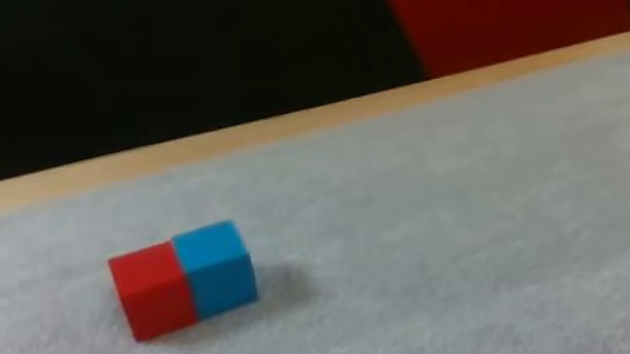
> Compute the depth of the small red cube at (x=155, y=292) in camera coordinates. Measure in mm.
Depth: 478 mm.
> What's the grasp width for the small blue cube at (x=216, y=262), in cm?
3.7 cm wide.
